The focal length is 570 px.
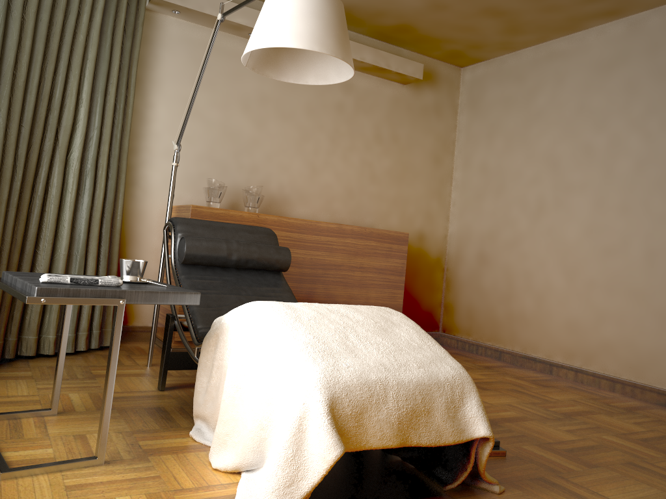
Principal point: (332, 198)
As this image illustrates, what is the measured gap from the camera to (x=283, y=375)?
5.27 ft

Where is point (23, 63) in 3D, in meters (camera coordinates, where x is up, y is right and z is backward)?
(0.62, -1.44, -2.67)

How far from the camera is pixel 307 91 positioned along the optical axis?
4401mm

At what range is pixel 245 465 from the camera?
5.65 feet

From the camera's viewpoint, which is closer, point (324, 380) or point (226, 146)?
point (324, 380)

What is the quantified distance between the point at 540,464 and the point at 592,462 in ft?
0.81

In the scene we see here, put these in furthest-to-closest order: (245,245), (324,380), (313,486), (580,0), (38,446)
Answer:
(580,0) → (245,245) → (38,446) → (324,380) → (313,486)

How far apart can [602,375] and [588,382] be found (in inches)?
4.6

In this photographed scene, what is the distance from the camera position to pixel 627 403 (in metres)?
3.33

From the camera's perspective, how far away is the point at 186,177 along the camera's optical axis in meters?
3.90

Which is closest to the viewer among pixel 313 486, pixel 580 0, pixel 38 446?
pixel 313 486

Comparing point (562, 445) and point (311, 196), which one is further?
point (311, 196)

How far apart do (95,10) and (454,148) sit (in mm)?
3176

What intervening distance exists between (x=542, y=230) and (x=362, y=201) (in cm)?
138

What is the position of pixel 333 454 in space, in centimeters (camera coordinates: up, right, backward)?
(-64, 0, -142)

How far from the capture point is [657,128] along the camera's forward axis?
3601mm

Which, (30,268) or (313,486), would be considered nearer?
(313,486)

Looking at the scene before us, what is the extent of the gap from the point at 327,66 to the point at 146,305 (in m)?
2.16

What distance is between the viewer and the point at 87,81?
3.13 m

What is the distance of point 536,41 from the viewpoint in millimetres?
4446

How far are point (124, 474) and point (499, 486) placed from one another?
3.77 ft

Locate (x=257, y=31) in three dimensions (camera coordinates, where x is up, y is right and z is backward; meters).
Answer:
(0.63, -0.29, -2.16)

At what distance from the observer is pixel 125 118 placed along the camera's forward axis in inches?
137
